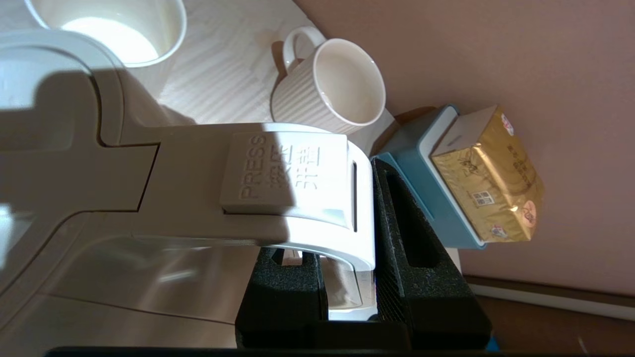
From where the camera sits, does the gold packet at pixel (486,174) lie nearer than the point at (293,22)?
Yep.
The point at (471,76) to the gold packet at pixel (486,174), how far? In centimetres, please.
The distance is about 12.4 centimetres.
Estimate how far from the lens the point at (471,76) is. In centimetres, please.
Roughly 38.3 centimetres.
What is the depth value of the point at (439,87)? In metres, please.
The point at (439,87) sits about 0.415 metres away.
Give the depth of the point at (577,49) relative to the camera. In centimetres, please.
30.5 centimetres from the camera.
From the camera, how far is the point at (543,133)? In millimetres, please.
It's roughly 392 millimetres from the lens.
